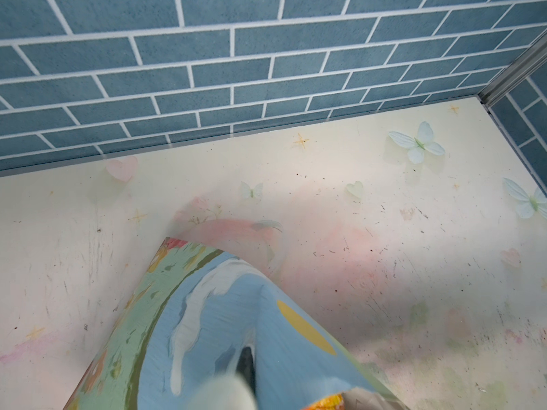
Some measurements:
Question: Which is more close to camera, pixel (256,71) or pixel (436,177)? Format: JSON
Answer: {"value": "pixel (256,71)"}

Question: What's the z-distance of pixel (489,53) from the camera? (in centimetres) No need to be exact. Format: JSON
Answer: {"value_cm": 53}

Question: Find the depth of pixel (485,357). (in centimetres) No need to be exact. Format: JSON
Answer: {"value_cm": 37}

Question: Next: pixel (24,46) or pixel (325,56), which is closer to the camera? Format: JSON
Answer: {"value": "pixel (24,46)"}

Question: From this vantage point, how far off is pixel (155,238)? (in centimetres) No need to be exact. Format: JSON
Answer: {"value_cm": 35}

